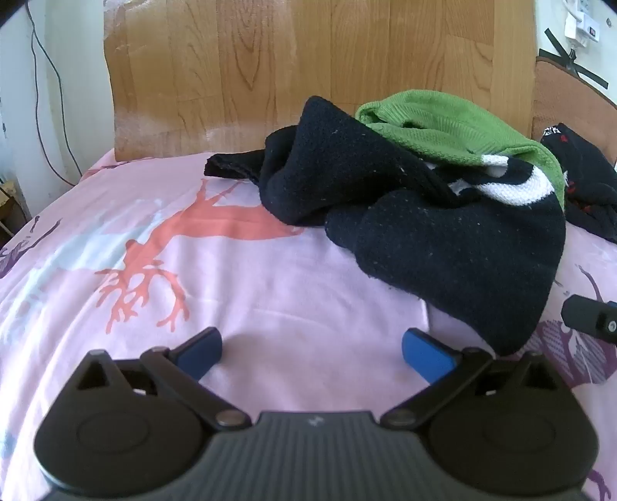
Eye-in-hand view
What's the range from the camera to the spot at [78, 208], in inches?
That's 10.7 in.
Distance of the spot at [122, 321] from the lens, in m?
Roughly 0.143 m from the viewpoint.
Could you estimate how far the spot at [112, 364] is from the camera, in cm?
I'd say 7.1 cm.
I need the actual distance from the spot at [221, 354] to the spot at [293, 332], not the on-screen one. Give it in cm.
Roughly 3.9 cm in a straight line.
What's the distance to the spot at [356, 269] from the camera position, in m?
Its depth is about 0.184 m.
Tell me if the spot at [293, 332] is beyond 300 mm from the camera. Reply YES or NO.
NO
